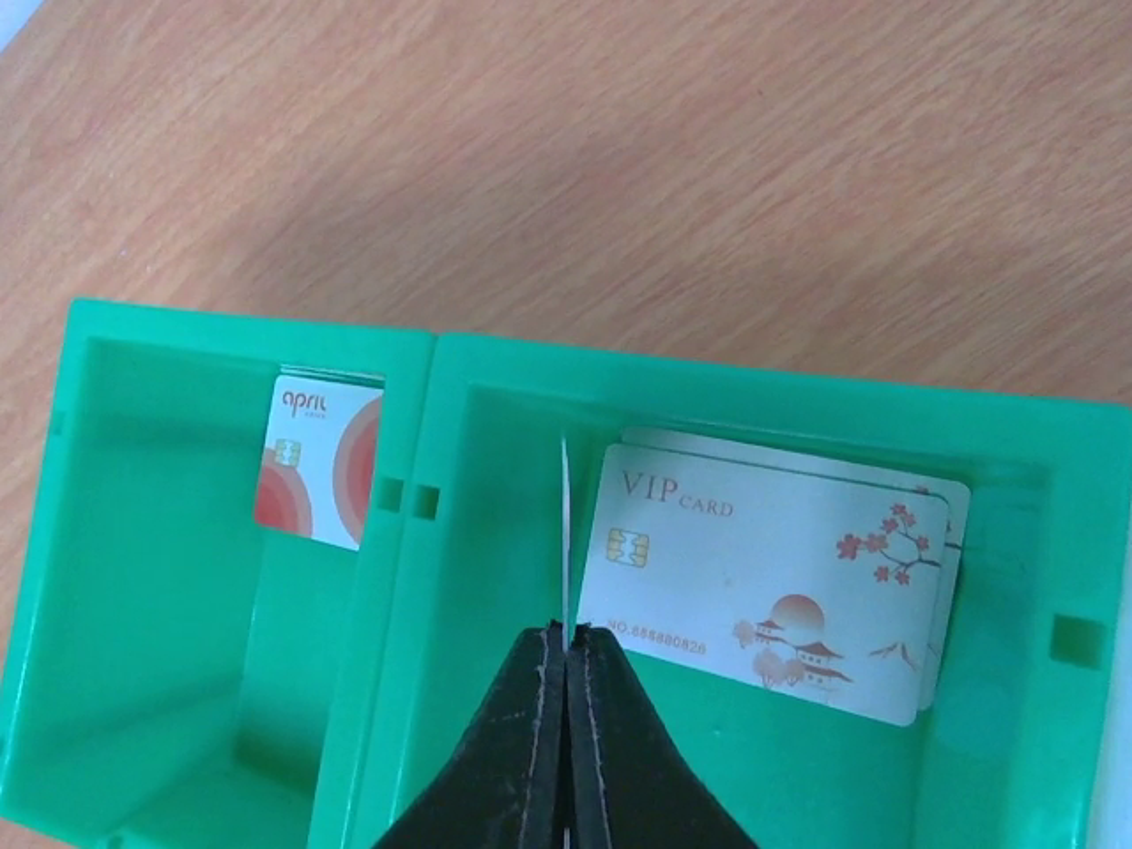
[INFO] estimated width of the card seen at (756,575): 5.4 centimetres
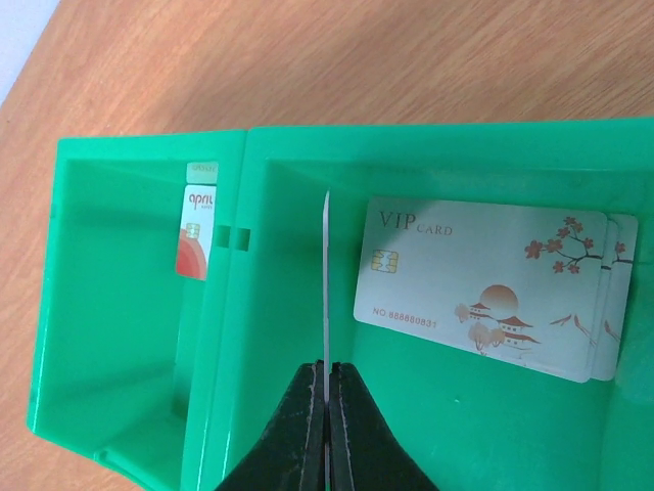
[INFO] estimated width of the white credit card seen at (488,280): 5.4 centimetres
